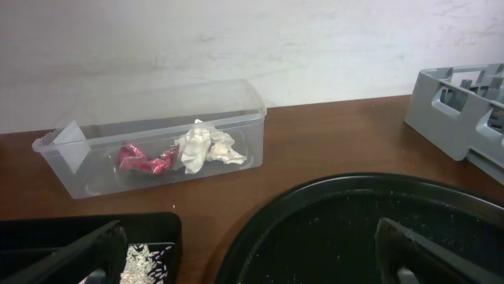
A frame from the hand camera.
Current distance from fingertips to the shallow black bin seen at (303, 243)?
About 21.5 cm.
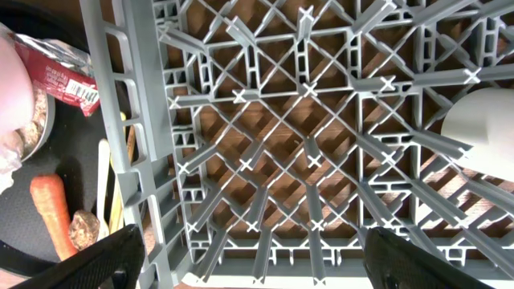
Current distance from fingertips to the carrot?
About 33.8 cm.
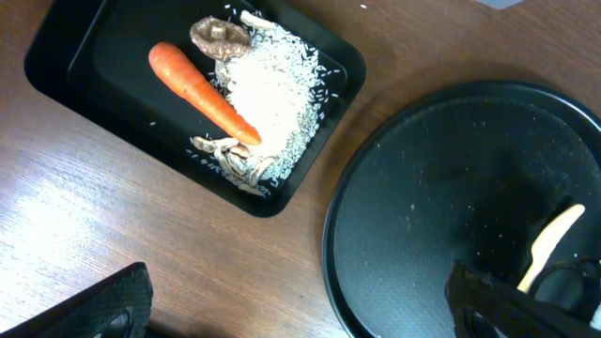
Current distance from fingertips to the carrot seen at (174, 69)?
About 25.7 cm.
